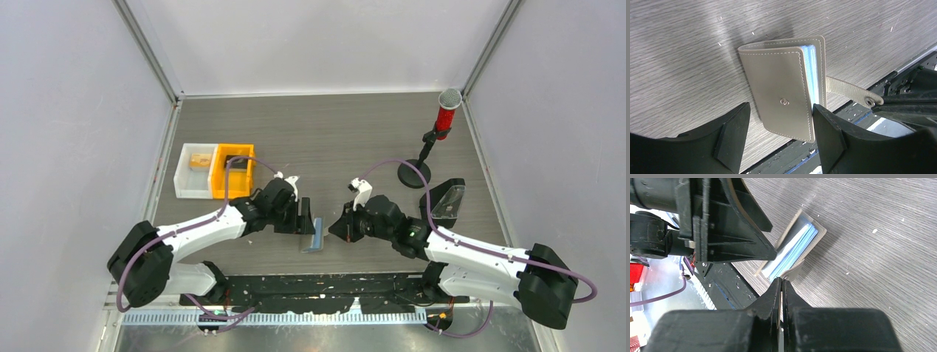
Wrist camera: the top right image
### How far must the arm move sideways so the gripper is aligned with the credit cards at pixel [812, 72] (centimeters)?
Right 3 centimeters.

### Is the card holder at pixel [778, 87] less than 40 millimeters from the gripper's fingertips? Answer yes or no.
Yes.

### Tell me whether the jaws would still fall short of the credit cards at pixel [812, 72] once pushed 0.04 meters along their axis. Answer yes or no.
No.

